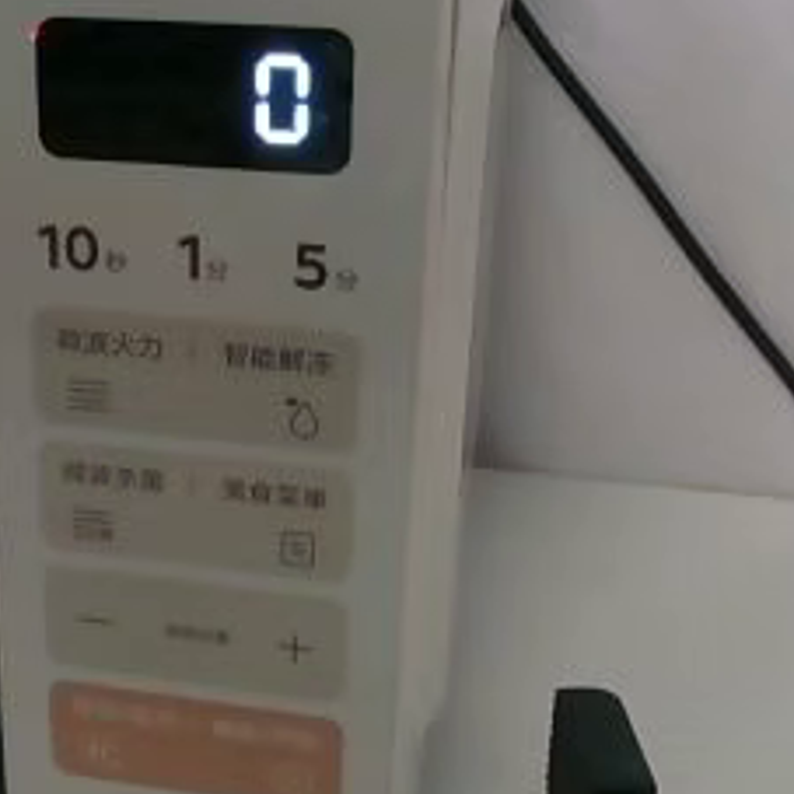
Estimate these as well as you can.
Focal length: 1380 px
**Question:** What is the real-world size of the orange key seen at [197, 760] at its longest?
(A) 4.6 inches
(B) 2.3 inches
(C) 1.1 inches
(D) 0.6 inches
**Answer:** B

